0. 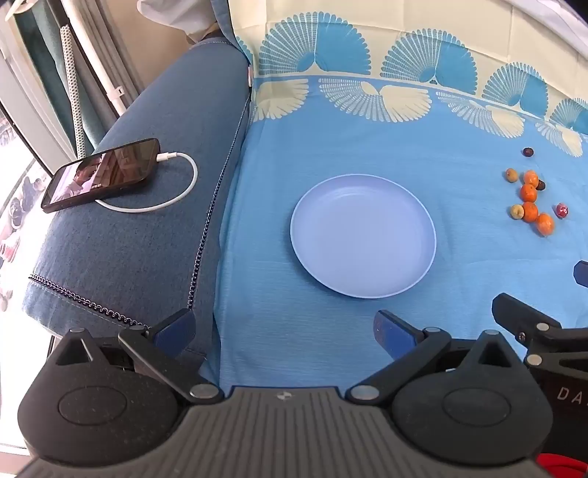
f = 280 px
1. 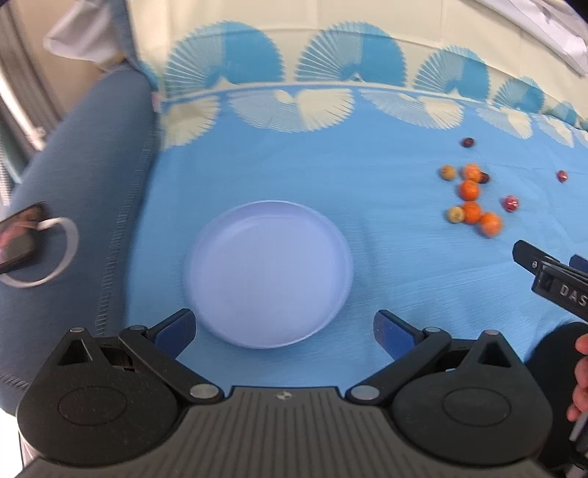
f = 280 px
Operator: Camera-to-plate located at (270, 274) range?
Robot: 13.8 inches.
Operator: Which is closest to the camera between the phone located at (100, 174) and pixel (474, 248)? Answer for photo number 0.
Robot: The phone located at (100, 174).
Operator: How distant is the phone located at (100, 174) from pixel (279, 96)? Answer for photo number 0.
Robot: 18.6 inches.
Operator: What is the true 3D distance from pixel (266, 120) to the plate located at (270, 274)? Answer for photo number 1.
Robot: 13.6 inches.
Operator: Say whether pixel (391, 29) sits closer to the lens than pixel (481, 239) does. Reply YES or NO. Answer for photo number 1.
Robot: NO.
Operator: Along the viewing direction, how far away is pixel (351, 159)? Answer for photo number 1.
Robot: 18.0 inches.
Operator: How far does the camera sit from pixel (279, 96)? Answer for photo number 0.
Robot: 22.9 inches.
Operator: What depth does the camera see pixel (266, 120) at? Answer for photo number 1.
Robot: 20.7 inches.
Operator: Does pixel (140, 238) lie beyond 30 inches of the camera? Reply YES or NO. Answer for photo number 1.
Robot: NO.
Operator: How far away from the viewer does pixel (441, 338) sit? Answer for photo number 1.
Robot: 3.3 inches.
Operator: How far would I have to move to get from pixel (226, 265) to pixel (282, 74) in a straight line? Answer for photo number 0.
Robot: 19.0 inches.
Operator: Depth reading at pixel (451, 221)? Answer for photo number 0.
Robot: 14.5 inches.
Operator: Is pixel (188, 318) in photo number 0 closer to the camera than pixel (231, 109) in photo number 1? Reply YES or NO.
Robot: YES.
